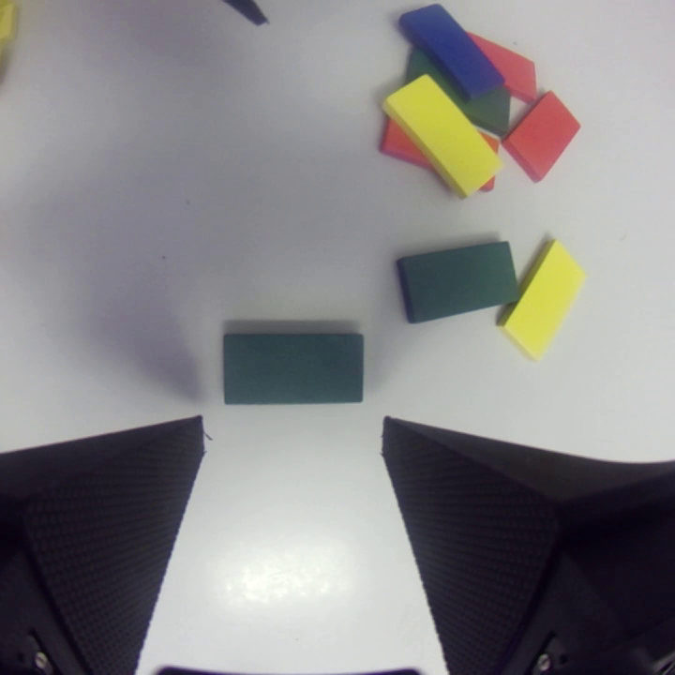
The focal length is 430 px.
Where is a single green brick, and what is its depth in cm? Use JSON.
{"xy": [293, 367], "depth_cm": 12.6}
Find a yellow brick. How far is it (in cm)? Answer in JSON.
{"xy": [542, 298], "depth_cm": 13.6}
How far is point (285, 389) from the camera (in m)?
0.13
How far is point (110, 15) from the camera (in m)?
0.12
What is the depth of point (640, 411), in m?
0.15
